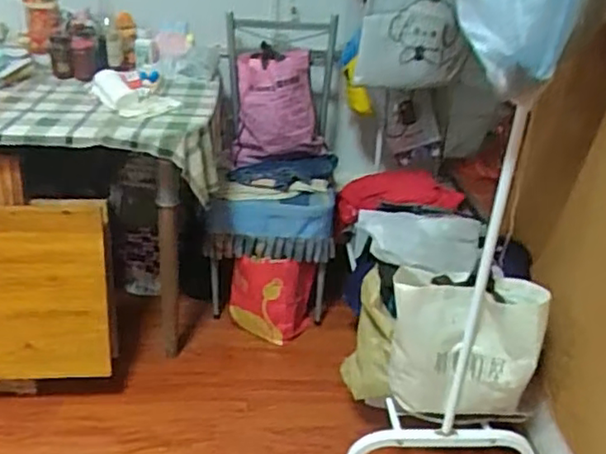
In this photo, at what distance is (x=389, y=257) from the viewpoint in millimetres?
1390

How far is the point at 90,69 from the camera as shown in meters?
1.63

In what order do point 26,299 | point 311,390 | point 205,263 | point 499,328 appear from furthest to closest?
point 205,263, point 311,390, point 26,299, point 499,328

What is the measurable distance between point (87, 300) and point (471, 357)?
0.84 metres

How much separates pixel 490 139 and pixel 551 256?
0.77 m

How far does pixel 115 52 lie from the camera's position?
163.4 cm

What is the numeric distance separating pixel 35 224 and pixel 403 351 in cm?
82.0

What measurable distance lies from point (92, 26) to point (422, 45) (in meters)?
0.78

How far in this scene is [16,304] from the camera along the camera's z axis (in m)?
1.45

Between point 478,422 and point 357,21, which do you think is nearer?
point 478,422

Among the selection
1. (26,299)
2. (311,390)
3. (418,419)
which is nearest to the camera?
(418,419)

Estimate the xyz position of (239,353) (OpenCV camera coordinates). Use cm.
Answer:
(-17.0, 34.0, 173.2)

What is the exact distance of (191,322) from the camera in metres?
1.79

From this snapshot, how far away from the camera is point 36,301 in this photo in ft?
4.76

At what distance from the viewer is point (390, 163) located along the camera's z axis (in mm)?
1876

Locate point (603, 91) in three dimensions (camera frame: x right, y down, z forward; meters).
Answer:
(0.535, -0.242, 1.150)

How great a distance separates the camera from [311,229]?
66.43 inches

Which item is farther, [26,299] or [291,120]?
[291,120]

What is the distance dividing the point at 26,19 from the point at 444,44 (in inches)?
41.83

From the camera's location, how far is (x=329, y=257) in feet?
5.67

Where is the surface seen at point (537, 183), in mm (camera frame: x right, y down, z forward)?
(484, -89, 1331)

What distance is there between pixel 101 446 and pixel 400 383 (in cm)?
70.3

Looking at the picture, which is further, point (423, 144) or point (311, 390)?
point (423, 144)
